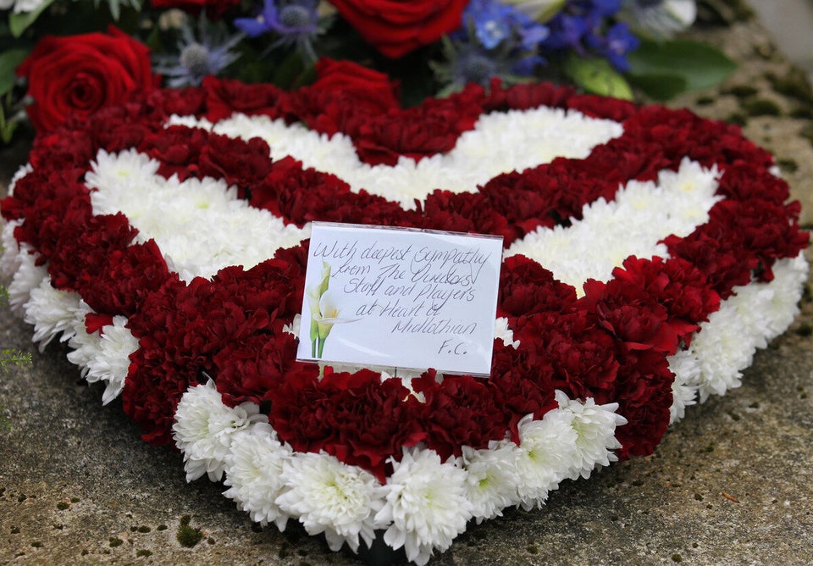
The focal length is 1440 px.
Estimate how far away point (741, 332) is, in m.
0.850
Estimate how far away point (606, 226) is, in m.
0.881
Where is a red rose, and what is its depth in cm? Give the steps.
Position in the image: (83, 75)
Edge pixels: (29, 91), (149, 55)
Apparent size = sqrt((149 - 29)^2 + (91 - 55)^2) = 125 px
Physical size ≈ 8.9 cm
Distance = focal length * physical size / apparent size = 1440 * 8.9 / 125 = 102.5 cm
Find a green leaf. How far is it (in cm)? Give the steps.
Position in the image: (677, 66)
Edge pixels: (630, 66), (736, 65)
Apparent size = sqrt((736 - 630)^2 + (66 - 65)^2) = 106 px
Physical size ≈ 9.0 cm
Distance = focal length * physical size / apparent size = 1440 * 9.0 / 106 = 122.3 cm
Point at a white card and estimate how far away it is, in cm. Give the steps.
Position in the image: (400, 298)
Edge pixels: (306, 293), (495, 303)
Apparent size = sqrt((495 - 306)^2 + (303 - 293)^2) = 189 px
Physical size ≈ 10.2 cm
Distance = focal length * physical size / apparent size = 1440 * 10.2 / 189 = 77.7 cm
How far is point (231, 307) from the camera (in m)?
0.768
